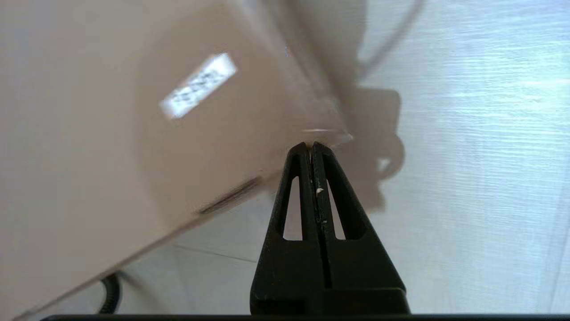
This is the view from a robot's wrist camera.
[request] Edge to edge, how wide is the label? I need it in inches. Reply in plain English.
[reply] To grasp the label, the gripper must open about 0.8 in.
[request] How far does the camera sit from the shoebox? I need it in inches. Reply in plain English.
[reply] From where the picture was taken, the shoebox is about 10.5 in away.
